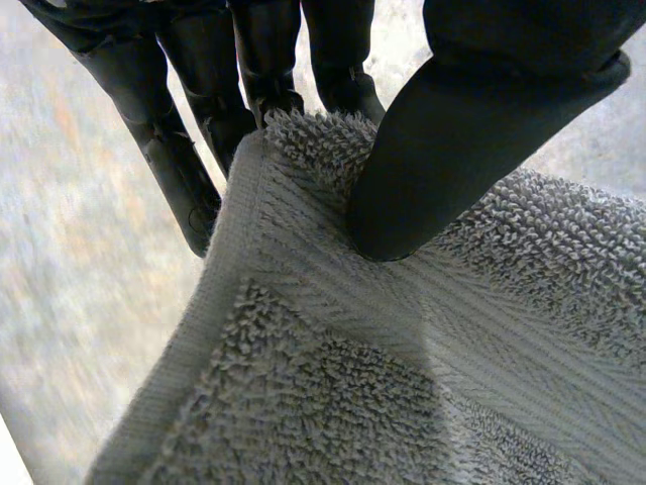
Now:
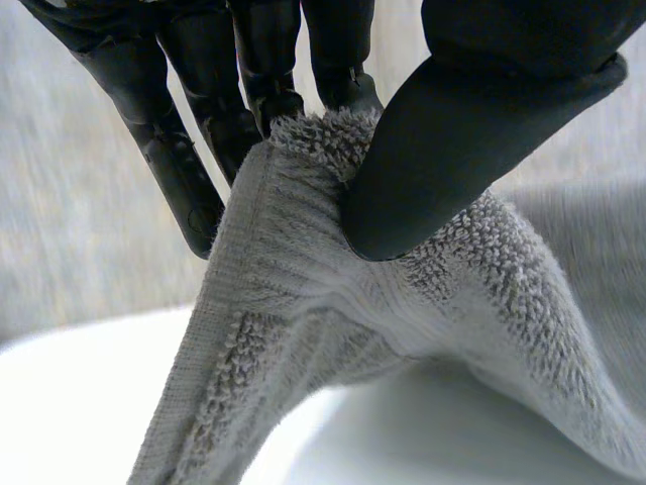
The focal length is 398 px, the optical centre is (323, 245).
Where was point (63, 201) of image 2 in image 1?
[106, 391]
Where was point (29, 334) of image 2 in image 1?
out of view
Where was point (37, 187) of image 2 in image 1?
[84, 385]
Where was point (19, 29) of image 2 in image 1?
[57, 268]
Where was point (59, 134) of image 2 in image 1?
[96, 338]
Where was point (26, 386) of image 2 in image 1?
out of view
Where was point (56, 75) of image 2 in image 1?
[88, 293]
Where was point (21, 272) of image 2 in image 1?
[79, 462]
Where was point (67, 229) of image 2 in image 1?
[113, 414]
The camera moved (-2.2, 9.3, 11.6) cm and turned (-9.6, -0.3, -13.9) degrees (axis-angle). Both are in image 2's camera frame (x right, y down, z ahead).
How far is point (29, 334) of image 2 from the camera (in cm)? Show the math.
Same point in image 1: out of view, so can't triangulate
Estimated depth ≈ 55.0 cm
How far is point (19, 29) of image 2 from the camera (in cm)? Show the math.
Same point in image 1: (57, 268)
Lens distortion: small
Without the rotation = (57, 268) rotated by (9.6, 0.3, 13.9) degrees = (66, 136)
Shift in y = 136 - 29 = 107 px
Pixels from centre = 136 - 245 = -109 px
Depth = (focal length × move down - pixels from centre × move ahead) / shift = (398 × 9.3 - (-109) × 11.6) / 107 = (3701.4 - (-1264.4)) / 107 = 4965.8 / 107 = 46.4 cm
